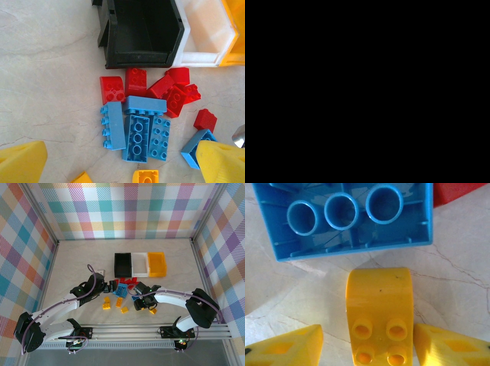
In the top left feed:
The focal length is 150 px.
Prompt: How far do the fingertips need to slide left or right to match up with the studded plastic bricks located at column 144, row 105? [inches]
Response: 1.4 in right.

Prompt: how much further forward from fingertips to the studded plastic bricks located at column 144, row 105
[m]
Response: 0.124 m.

